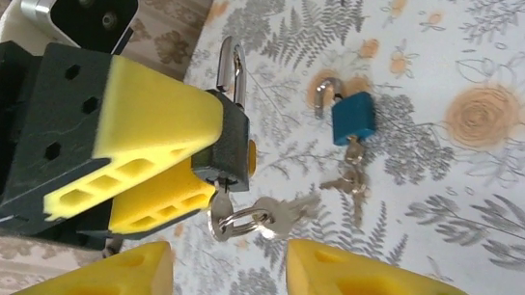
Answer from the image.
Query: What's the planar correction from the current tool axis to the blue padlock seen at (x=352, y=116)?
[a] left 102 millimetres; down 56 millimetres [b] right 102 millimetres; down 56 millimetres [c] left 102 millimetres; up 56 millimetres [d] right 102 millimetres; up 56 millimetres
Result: [b]
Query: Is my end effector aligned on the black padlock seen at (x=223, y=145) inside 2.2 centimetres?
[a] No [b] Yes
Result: [b]
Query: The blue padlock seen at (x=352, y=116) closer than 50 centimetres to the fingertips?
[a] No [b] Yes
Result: [b]
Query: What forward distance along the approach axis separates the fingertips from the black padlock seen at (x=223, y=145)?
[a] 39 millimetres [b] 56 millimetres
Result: [a]
